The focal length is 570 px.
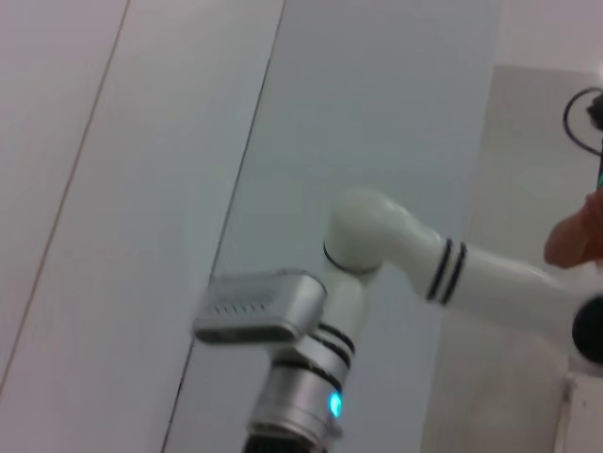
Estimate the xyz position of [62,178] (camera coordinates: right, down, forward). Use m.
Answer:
(-0.231, -0.050, 0.575)

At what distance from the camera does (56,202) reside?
1.876 feet

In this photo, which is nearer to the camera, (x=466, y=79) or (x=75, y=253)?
(x=75, y=253)

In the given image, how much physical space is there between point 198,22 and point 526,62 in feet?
4.276

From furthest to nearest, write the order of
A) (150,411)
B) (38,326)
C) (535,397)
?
(535,397) → (150,411) → (38,326)

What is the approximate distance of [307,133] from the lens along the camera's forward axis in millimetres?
948

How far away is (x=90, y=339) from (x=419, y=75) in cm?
64.7

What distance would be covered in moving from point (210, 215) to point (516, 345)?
116.2 centimetres

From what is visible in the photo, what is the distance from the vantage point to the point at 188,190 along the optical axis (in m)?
0.808

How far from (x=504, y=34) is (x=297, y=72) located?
1070 mm

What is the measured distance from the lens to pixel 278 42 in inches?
38.70

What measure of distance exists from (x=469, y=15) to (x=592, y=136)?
0.929 m

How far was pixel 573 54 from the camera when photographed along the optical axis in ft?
5.707

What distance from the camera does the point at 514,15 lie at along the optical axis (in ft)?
5.835

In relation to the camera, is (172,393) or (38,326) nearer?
(38,326)

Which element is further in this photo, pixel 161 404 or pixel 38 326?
pixel 161 404

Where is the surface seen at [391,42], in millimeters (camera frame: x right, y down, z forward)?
(161, -311, 967)

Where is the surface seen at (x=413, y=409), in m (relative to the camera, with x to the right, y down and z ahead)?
(0.173, 0.265, 0.849)

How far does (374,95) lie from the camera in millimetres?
950

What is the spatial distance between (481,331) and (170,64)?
1305 mm

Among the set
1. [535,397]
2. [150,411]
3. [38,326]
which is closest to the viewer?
[38,326]

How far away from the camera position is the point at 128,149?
0.665 meters

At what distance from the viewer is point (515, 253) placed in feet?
5.384
